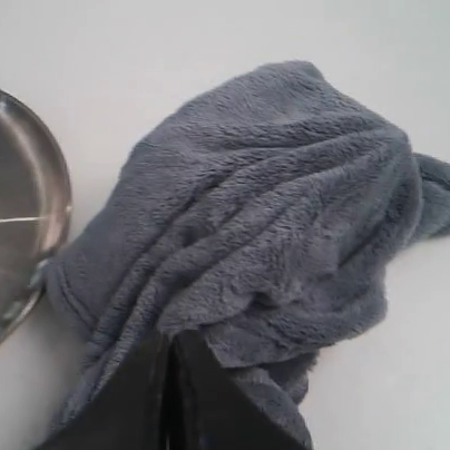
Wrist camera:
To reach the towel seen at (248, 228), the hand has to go right.
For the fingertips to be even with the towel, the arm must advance 4.8 inches.
